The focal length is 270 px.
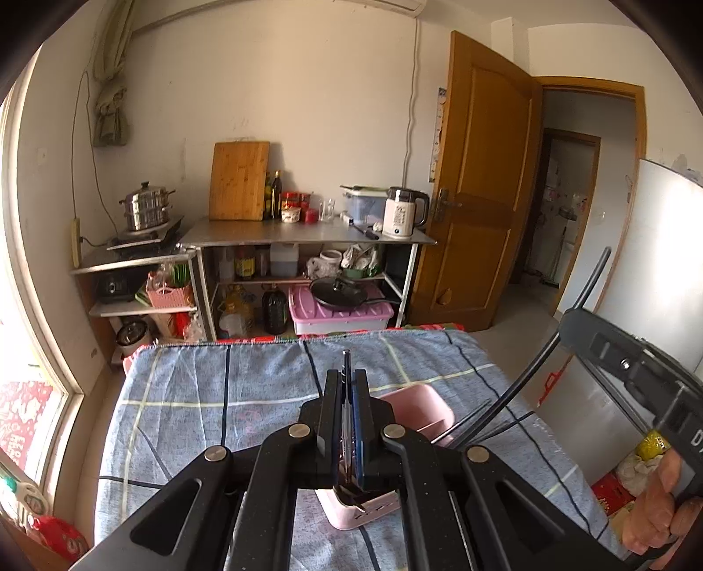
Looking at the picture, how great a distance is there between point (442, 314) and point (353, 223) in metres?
0.83

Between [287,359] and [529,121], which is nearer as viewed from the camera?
[287,359]

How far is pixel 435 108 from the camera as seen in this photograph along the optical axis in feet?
4.28

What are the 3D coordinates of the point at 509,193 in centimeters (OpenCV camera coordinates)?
(99.4, -70.8, 135.2)

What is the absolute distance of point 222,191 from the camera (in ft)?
4.06

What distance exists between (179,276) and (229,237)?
0.30m

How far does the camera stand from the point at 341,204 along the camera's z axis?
1.51 m

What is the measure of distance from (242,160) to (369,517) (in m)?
1.51

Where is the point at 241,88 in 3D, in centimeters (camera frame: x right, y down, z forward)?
(-57.4, -117.6, 100.5)

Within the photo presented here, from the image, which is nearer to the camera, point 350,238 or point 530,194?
point 350,238

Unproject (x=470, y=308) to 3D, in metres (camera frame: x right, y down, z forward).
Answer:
(0.856, 0.009, 1.769)

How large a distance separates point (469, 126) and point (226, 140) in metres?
1.29

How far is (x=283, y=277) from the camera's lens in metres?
1.50

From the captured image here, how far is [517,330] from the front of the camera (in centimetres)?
201.6

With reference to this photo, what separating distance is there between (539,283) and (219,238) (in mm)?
3731

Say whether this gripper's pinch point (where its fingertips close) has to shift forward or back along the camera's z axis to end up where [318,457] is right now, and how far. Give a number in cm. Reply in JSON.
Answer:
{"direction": "back", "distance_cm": 5.8}

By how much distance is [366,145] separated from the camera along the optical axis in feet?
4.46

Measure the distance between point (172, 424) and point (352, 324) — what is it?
107.7 centimetres

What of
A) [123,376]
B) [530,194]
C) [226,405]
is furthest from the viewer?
[530,194]

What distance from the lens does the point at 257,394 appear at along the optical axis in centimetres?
42.3

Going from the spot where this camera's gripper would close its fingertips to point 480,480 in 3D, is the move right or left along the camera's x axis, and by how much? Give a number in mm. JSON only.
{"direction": "right", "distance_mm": 36}

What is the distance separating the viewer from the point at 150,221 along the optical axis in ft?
3.17

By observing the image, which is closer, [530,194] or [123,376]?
[123,376]

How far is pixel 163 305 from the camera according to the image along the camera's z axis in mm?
1045

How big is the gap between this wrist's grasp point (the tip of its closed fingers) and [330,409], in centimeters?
4.0

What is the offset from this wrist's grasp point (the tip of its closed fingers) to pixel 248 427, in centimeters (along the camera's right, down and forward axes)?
(-15.1, 14.7, 23.3)

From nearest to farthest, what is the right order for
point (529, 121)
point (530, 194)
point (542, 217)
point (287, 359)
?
point (287, 359) → point (529, 121) → point (530, 194) → point (542, 217)
